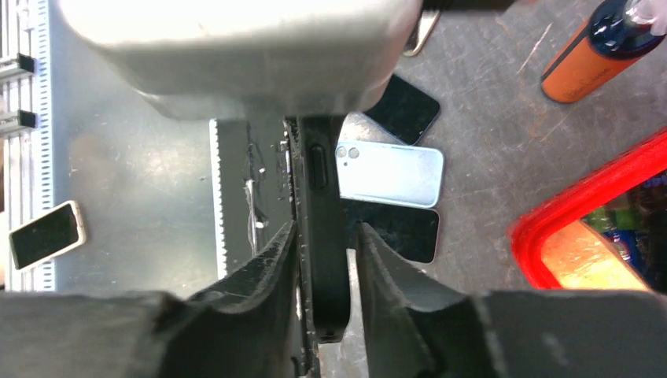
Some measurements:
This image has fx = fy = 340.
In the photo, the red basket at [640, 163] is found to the right of the gripper.
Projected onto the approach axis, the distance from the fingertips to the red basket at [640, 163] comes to 0.04 metres.
